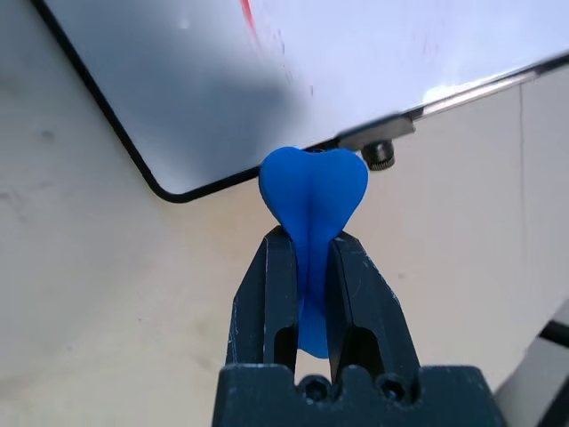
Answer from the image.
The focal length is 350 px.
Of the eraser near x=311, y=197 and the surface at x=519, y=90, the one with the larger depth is the surface at x=519, y=90.
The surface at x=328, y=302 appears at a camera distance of 105mm.
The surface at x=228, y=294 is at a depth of 210mm.
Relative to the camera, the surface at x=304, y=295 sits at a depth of 114mm.
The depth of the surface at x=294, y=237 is 110mm.
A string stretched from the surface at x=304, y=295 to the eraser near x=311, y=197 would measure 32mm.
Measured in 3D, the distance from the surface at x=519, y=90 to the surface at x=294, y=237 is 363mm.
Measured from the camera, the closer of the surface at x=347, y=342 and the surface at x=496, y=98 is the surface at x=347, y=342.
